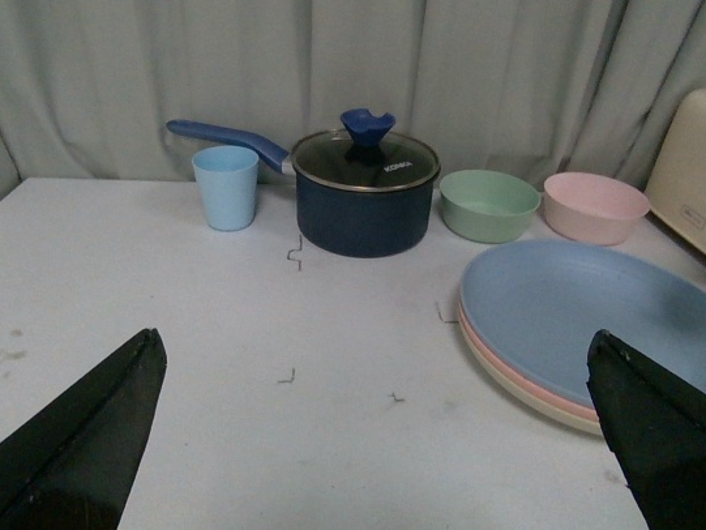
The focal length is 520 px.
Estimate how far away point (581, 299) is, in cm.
50.9
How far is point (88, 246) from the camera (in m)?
0.593
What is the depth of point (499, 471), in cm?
35.9
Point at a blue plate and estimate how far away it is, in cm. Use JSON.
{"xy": [537, 298], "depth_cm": 51.0}
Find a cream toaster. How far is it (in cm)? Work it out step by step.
Location: (690, 189)
Edges: (690, 93), (690, 244)
Apparent span = 244 - 93 = 151 px
Actual span ≈ 18.0 cm
Distance from the camera = focal length × actual span / apparent span = 520 × 18.0 / 151 = 62.0 cm
